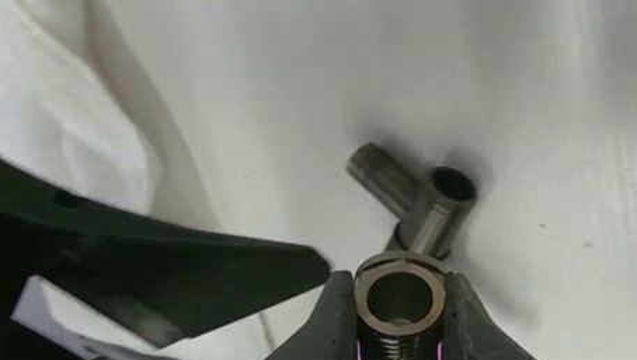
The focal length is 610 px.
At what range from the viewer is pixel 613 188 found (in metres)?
0.221

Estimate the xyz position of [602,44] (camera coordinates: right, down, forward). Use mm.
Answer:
(101, -49, 205)

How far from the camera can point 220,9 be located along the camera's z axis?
1.119ft

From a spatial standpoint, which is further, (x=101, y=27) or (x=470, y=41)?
(x=101, y=27)

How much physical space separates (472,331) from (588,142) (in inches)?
5.99

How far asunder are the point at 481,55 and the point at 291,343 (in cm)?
17.7

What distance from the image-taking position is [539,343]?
0.276 metres

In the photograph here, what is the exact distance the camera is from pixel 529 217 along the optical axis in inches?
9.97

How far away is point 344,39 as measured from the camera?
289 millimetres

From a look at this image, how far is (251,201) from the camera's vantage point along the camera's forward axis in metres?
0.394

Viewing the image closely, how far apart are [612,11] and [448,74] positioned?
0.074 meters

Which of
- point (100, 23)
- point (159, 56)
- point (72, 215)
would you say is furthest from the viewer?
point (100, 23)

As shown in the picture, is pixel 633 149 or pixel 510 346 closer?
pixel 510 346

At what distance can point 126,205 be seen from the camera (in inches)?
17.18

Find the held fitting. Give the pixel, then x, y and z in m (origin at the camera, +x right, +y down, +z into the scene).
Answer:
(396, 346), at (0.016, 0.035, 0.123)

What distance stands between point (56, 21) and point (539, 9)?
0.306 meters

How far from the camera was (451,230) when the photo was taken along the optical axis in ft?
0.866

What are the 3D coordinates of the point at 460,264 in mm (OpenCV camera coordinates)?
(71, 42, 291)
